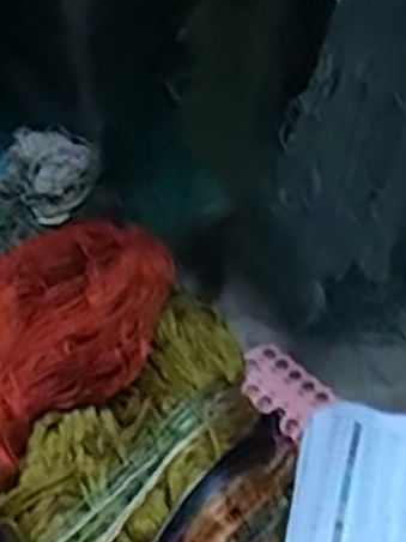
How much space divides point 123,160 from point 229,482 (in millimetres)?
335

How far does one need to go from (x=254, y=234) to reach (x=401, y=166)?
24.6cm

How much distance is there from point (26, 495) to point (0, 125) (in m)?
0.357

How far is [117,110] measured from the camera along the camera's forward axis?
0.838 meters

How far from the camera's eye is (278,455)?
735 mm

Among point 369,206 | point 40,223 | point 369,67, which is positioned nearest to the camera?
point 369,67

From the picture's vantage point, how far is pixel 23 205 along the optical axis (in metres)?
0.840

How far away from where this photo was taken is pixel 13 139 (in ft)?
2.791

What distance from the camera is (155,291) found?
778mm

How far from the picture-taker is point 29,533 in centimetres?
67.0

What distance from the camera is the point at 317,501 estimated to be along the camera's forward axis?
0.721 m

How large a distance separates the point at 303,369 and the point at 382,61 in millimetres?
324

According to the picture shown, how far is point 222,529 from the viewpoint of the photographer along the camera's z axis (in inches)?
25.92

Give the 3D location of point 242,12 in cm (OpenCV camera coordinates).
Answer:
(2.7, -18.0, 64.0)

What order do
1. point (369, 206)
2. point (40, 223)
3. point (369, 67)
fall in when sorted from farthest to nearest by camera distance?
point (40, 223)
point (369, 206)
point (369, 67)

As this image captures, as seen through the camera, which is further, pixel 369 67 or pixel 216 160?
pixel 216 160

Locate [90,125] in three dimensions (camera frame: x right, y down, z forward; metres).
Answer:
(-0.105, -0.135, 0.847)

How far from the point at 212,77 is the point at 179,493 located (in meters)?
0.317

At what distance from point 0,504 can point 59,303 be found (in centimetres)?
18.3

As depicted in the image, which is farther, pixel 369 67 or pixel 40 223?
pixel 40 223

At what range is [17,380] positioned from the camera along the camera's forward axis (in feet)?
2.279

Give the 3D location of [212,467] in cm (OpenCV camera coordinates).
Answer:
(0.7, 14.8, 68.5)

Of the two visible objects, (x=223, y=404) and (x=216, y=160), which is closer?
(x=223, y=404)
